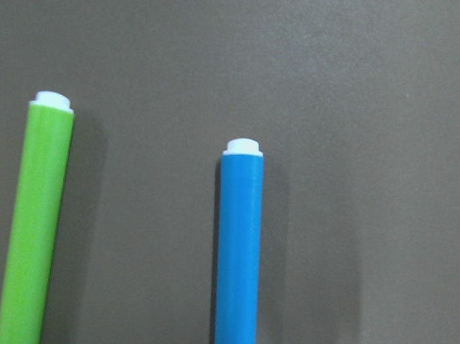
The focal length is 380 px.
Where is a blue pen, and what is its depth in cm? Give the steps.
Location: (242, 161)
Edges: (218, 267), (258, 269)
Apparent size = sqrt((258 - 218)**2 + (269 - 267)**2) = 40 px
Real size ~ 1.5 cm
Depth = focal length * real size / apparent size = 380 * 1.5 / 40 = 14.2 cm
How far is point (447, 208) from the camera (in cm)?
15.4
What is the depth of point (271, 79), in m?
0.151
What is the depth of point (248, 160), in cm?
13.7
